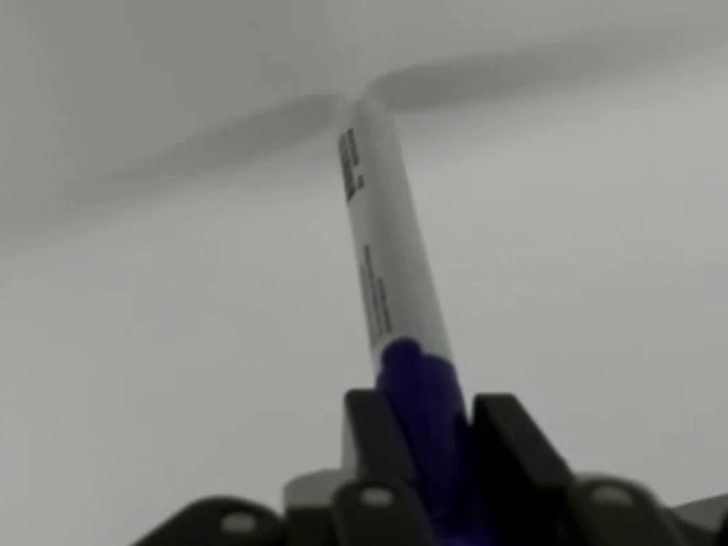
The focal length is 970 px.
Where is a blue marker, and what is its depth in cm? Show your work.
Pixel: (398, 293)
Endpoints: (368, 336), (442, 318)
Apparent size = √((442 - 368)² + (336 - 318)²) = 76 px
Real size ≈ 1.5 cm
Distance = focal length · real size / apparent size = 970 · 1.5 / 76 = 19.1 cm
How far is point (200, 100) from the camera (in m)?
0.255
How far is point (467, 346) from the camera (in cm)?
36.6
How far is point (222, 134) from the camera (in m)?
0.265
